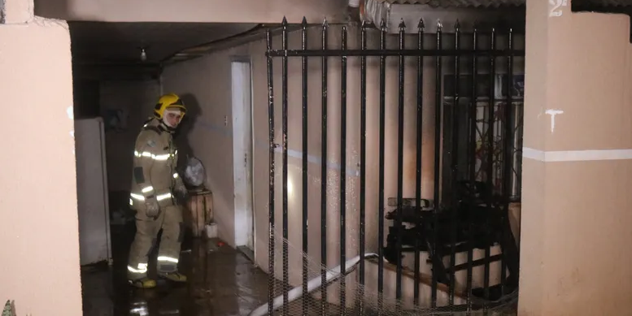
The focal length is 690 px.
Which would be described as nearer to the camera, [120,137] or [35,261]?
[35,261]

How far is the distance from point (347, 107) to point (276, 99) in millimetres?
1589

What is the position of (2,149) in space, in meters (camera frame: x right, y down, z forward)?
(-1.67, -0.04, 3.70)

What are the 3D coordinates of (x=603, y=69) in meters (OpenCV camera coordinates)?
(1.95, -0.60, 4.68)

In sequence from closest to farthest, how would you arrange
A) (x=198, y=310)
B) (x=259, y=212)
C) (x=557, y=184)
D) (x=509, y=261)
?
(x=557, y=184) < (x=509, y=261) < (x=198, y=310) < (x=259, y=212)

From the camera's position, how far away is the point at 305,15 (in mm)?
6240

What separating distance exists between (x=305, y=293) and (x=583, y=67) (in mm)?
2487

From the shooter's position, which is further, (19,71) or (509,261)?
(509,261)

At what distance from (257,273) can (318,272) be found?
6.10ft

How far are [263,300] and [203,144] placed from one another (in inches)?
180

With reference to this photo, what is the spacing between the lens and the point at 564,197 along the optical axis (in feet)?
15.3

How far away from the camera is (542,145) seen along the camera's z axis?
466 centimetres

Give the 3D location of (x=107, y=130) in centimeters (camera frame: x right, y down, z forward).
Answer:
(-439, -58, 1464)

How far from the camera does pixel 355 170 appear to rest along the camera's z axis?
6413 millimetres

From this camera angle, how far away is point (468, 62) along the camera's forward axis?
21.8 feet

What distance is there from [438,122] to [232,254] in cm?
498

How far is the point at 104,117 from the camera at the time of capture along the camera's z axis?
1458cm

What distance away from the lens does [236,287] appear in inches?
307

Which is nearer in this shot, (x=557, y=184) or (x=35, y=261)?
(x=35, y=261)

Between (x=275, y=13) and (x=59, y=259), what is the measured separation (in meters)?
3.13

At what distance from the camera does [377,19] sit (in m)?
5.82

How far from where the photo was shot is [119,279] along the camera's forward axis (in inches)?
324

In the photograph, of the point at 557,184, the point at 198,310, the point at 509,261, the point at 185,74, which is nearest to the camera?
the point at 557,184
